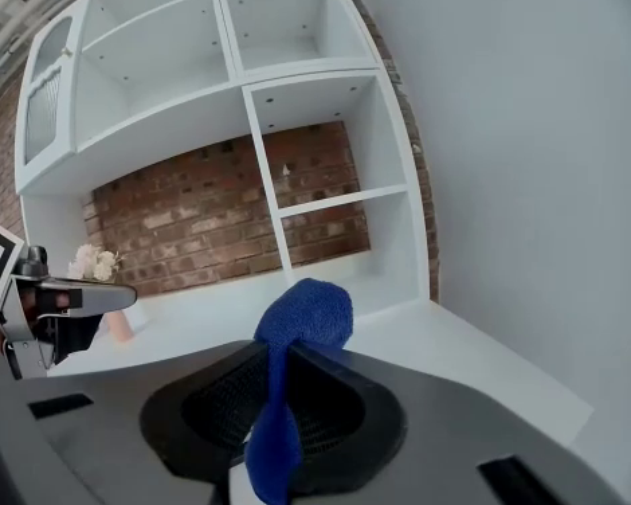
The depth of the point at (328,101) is 40.6 centimetres.
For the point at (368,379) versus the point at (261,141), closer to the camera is the point at (368,379).
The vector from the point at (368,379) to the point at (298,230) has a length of 61.9 centimetres.
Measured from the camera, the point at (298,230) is 67.2 centimetres away.
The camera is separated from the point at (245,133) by 50.1 centimetres.
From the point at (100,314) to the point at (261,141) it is 34.4 centimetres.
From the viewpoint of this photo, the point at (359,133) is 48.4 centimetres away.
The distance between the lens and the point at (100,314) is 13.3 centimetres.
